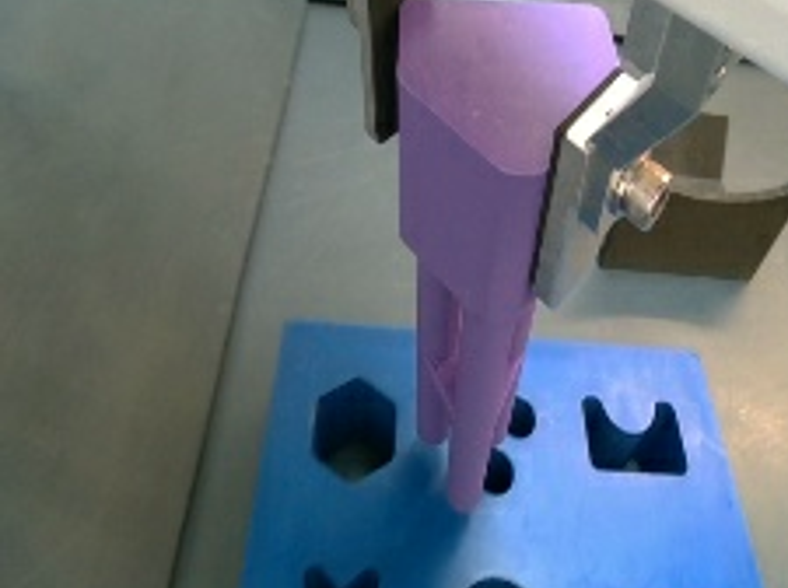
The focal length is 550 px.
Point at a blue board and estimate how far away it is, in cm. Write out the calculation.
Position in the image: (607, 544)
Edge pixels: (253, 530), (744, 530)
Span in the image = 744 - 253 = 491 px
Physical span ≈ 22.4 cm
Distance = focal length * physical span / span in the image = 550 * 22.4 / 491 = 25.1 cm
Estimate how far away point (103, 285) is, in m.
0.271
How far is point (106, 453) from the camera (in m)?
0.251
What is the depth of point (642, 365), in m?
0.297
